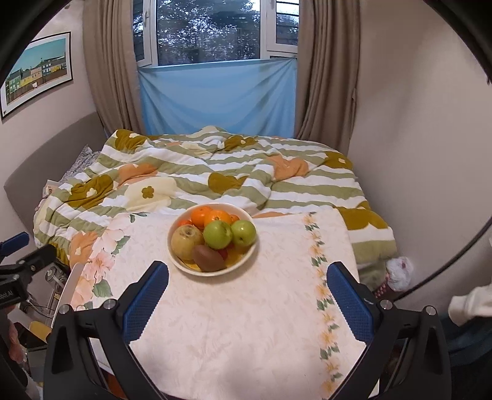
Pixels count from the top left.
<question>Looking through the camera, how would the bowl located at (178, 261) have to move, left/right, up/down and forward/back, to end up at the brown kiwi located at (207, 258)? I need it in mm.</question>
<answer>Right 68mm, then up 17mm, then back 30mm.</answer>
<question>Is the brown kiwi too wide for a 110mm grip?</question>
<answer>Nope.</answer>
